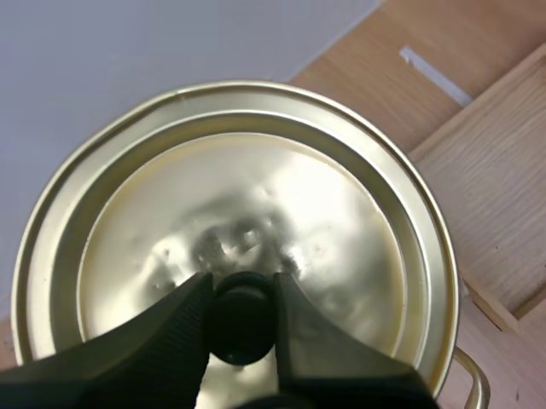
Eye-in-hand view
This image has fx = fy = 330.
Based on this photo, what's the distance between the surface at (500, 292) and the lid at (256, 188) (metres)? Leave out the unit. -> 0.240
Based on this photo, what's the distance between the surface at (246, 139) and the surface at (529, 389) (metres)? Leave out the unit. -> 0.295
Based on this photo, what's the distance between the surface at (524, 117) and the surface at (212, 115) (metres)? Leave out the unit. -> 0.298
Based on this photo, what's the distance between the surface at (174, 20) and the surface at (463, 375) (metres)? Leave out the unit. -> 0.471
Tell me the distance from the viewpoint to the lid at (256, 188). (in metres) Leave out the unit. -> 0.151
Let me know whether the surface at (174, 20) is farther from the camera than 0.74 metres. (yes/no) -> no
